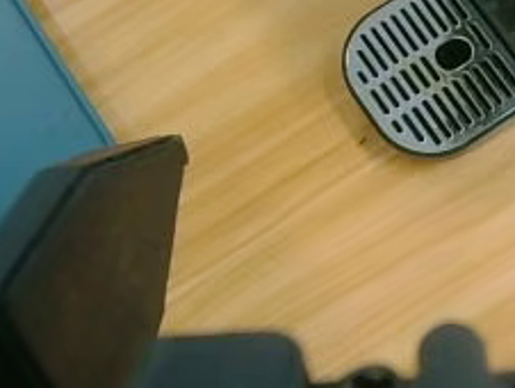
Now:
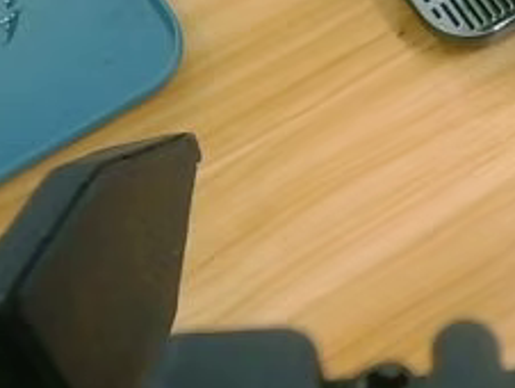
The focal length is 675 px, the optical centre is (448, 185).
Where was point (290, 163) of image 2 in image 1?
[240, 299]
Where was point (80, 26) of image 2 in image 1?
[13, 147]
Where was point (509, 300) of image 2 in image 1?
out of view
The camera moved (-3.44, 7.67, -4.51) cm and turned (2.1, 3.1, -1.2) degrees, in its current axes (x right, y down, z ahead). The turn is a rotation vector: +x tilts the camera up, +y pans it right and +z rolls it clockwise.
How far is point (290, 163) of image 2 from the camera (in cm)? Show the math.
Match in image 1: (240, 299)
Lens distortion: small
Corrected for the turn = (240, 299) rotated by (-2.1, -3.1, 1.2) degrees = (195, 322)
Parallax in y = 322 - 163 = 159 px
Pixels from centre = 322 - 185 = 137 px
Depth = (focal length × move down - pixels from centre × move ahead) / parallax = (675 × 7.67 - 137 × (-4.51)) / 159 = (5177.25 - (-617.87)) / 159 = 5795.12 / 159 = 36.4 cm
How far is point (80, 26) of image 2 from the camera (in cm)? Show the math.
Match in image 1: (13, 147)
Lens distortion: small
Corrected for the turn = (13, 147) rotated by (-2.1, -3.1, 1.2) degrees = (-39, 161)
Parallax in y = 161 - 26 = 135 px
Pixels from centre = 161 - 185 = -24 px
Depth = (focal length × move down - pixels from centre × move ahead) / parallax = (675 × 7.67 - (-24) × (-4.51)) / 135 = (5177.25 - 108.24) / 135 = 5069.01 / 135 = 37.5 cm
